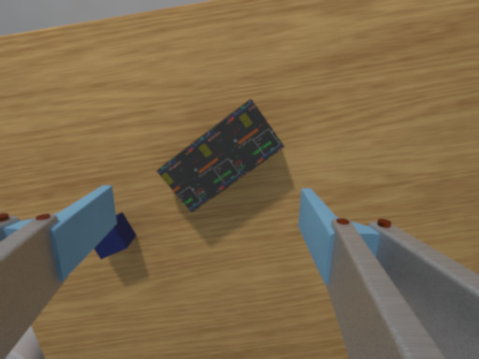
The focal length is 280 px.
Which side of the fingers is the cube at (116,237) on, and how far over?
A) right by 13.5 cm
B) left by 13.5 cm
B
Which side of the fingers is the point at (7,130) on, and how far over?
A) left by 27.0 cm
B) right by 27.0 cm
A
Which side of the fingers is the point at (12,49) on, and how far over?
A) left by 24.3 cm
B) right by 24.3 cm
A
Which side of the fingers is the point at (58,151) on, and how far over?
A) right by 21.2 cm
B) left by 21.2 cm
B
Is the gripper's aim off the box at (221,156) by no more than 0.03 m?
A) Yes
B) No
A
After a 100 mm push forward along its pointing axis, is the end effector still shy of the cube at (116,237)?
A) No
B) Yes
B
